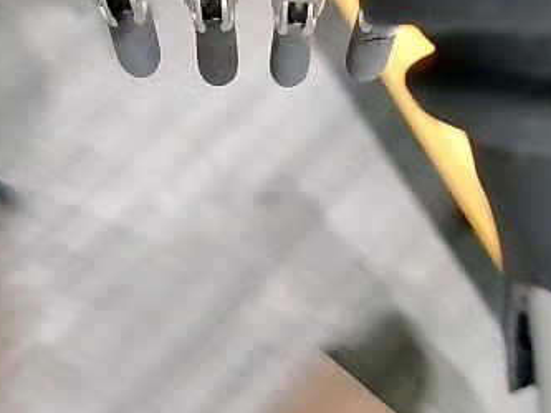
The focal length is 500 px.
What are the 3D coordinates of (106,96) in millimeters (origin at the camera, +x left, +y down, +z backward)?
(185, -120, -536)

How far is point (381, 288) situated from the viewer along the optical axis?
0.79m

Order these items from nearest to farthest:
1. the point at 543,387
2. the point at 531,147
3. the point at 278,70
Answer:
the point at 531,147 → the point at 543,387 → the point at 278,70

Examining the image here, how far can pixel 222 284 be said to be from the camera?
0.66 meters

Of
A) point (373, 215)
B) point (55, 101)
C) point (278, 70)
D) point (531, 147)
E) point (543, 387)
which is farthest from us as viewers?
point (373, 215)

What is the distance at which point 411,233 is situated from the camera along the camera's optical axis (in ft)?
2.58

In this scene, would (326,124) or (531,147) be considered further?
(326,124)

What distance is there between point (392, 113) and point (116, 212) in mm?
401

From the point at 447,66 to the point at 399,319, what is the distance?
31.50 inches

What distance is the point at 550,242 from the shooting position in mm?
68

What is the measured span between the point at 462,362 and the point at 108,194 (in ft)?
2.28

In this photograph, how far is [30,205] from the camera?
1.740 feet

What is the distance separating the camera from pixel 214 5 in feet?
0.52

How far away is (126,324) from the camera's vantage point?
2.007ft

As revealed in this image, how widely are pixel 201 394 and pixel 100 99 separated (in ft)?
1.32

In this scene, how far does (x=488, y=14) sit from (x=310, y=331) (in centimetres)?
72.0

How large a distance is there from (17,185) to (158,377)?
294 millimetres

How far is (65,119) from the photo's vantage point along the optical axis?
0.52 m

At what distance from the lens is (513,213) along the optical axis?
0.232 ft

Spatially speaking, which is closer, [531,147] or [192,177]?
[531,147]

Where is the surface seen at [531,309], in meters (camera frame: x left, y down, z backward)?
(-0.039, 0.015, -0.079)

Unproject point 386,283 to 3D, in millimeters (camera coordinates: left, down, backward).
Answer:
(-169, 116, -789)

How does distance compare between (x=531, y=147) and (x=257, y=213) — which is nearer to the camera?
(x=531, y=147)
